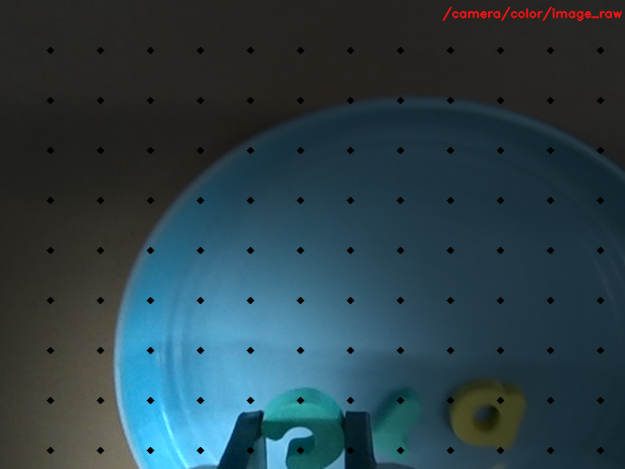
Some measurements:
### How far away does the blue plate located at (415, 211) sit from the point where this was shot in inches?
Approx. 6.9 inches

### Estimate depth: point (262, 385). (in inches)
Approx. 7.8 inches

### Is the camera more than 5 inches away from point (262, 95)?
Yes

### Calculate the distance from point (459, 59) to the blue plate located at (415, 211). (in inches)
Approx. 2.0 inches

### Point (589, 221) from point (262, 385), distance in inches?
Approx. 5.1 inches

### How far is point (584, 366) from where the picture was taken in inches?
Approx. 7.2 inches

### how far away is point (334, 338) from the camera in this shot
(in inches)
Approx. 7.5 inches

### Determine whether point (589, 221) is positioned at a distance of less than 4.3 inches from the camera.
No

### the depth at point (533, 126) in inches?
Approx. 5.8 inches

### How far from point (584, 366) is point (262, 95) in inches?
Approx. 5.8 inches

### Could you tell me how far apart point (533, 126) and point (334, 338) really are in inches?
Approx. 3.9 inches

